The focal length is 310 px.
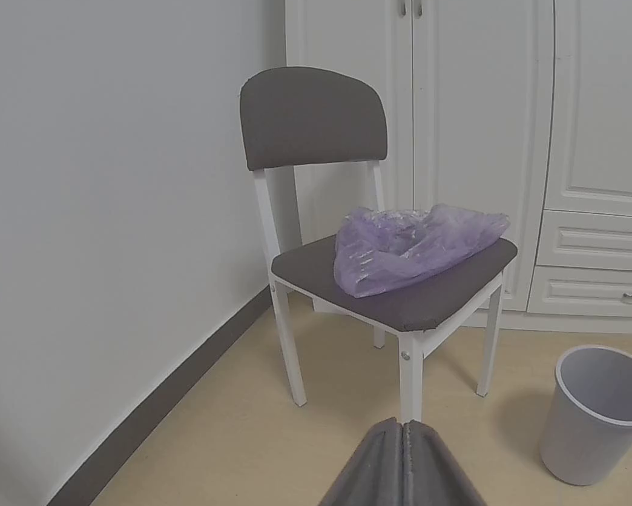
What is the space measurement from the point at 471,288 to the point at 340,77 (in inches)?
21.67

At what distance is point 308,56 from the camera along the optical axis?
2.929 ft

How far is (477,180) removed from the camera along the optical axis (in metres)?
0.81

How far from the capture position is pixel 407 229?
59.4cm

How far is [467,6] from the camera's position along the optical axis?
654mm

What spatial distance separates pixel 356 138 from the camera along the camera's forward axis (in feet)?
2.34

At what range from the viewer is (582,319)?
803 mm

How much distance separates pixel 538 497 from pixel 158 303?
101.5 centimetres

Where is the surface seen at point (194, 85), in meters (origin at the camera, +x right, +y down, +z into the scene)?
(-0.383, -0.493, 0.887)

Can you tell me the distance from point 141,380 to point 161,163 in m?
0.56

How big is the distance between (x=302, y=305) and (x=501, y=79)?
1093 mm

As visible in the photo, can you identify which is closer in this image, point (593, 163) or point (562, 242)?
point (593, 163)

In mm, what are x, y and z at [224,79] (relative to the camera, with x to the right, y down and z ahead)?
(-328, -576, 998)

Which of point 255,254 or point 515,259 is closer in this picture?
point 515,259

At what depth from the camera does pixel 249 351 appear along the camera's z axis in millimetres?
1067

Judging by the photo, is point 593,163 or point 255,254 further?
point 255,254

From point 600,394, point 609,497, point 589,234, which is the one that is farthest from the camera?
point 589,234

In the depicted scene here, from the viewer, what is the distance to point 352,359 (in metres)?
0.95

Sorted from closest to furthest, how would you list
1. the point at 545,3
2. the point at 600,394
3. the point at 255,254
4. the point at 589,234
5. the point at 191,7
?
1. the point at 600,394
2. the point at 545,3
3. the point at 589,234
4. the point at 191,7
5. the point at 255,254

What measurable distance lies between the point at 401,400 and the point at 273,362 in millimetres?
625

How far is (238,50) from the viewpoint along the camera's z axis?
1.03m

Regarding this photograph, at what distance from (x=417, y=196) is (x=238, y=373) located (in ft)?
2.56

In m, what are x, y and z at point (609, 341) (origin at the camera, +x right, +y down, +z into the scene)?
(0.981, 0.307, 0.739)
